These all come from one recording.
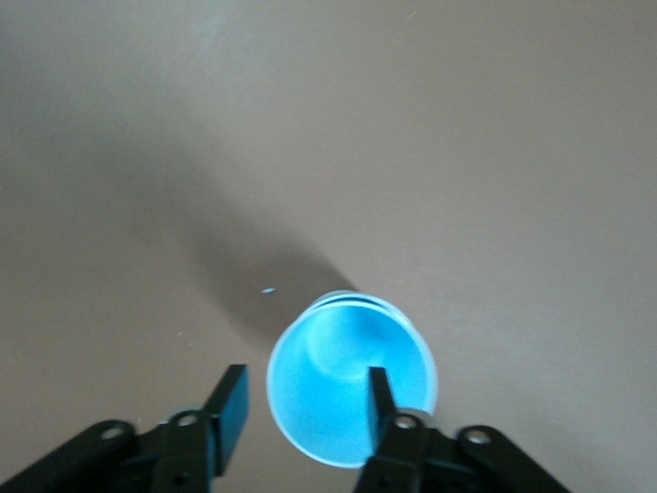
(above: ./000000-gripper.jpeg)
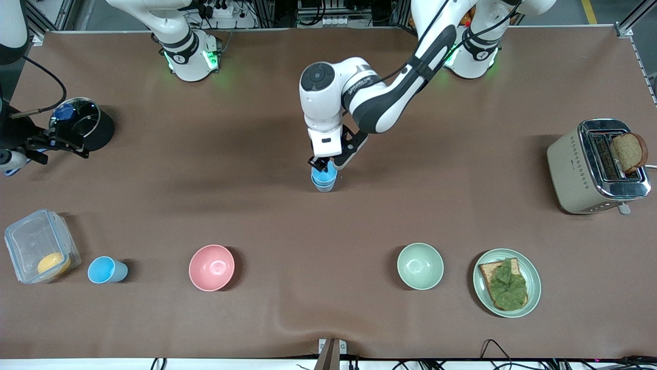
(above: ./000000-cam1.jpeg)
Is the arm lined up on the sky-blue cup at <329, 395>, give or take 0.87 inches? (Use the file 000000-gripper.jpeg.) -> No.
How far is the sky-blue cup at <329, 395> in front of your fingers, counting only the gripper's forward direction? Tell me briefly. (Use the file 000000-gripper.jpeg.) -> Looks like 4.1 inches.
